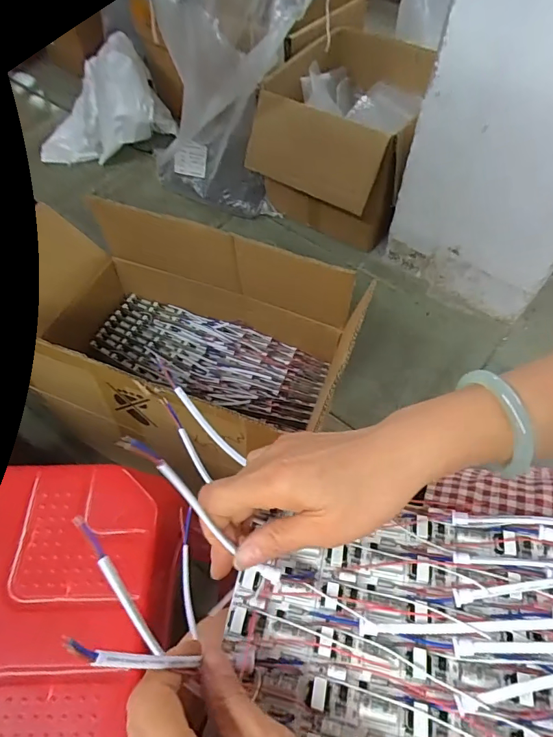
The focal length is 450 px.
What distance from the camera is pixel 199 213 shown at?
4.126 feet

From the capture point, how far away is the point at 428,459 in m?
0.250

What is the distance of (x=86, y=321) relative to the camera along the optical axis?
0.847 meters

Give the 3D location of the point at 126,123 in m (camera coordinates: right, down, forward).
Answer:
(-0.462, -0.756, 1.383)

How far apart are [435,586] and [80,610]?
0.880 ft

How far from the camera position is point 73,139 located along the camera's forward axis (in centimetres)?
138.0

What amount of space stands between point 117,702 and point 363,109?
1.287 metres

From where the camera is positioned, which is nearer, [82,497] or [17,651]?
[17,651]

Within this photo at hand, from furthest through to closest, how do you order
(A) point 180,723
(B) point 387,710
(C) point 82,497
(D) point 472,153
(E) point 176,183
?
(E) point 176,183, (D) point 472,153, (C) point 82,497, (B) point 387,710, (A) point 180,723

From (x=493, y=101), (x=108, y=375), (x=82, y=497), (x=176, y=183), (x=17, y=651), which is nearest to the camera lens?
(x=17, y=651)

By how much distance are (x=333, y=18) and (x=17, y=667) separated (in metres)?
1.391

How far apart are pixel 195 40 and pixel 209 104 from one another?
0.152 metres

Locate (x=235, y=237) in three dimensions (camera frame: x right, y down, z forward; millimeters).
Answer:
(-60, -192, 655)

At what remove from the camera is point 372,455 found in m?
0.252

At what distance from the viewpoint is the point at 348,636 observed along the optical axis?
268 millimetres

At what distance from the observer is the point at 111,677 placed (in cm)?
33.0

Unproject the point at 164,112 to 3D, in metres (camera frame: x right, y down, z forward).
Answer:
(-0.358, -0.820, 1.434)

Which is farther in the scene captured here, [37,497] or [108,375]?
[108,375]

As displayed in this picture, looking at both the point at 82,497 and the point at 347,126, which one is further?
the point at 347,126

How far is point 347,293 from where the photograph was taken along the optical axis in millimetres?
668

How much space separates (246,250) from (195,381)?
0.255 meters

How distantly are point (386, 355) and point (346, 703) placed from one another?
0.870 m

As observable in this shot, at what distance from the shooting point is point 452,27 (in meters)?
0.725
